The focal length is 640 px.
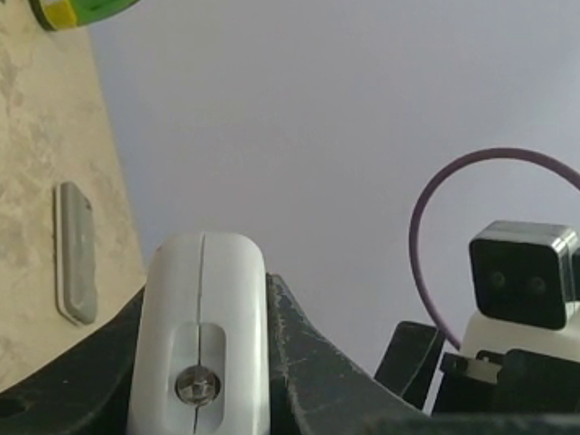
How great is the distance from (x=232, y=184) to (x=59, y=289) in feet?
1.172

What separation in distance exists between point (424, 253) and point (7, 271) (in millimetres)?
529

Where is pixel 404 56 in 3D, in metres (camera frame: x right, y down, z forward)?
(0.154, -0.217, 0.853)

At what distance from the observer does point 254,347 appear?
0.084 meters

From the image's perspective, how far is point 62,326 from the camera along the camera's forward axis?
526 mm

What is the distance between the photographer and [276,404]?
0.082m

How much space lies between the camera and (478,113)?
2.751ft

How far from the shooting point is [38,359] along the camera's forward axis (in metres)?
0.470

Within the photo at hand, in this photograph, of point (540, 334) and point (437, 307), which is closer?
point (540, 334)

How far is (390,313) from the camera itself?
2.694ft

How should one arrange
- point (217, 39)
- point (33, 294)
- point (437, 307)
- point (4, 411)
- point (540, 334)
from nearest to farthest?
point (4, 411) → point (540, 334) → point (33, 294) → point (437, 307) → point (217, 39)

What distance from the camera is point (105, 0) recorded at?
0.657 meters

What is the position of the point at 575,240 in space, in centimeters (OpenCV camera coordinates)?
(12.3, 1.0, 28.1)

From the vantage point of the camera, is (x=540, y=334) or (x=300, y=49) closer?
(x=540, y=334)

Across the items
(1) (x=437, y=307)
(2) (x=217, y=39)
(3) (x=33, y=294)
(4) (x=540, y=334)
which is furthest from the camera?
(2) (x=217, y=39)

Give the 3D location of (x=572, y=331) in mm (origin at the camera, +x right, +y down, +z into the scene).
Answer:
(117, 47, 272)

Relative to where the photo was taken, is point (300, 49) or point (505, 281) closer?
point (505, 281)

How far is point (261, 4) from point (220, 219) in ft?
1.008

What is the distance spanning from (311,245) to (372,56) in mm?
268

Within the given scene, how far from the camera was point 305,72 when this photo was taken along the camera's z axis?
0.861m

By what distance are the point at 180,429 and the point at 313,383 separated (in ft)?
0.066

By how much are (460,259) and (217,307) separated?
2.523 feet

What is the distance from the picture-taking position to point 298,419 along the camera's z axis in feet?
0.235
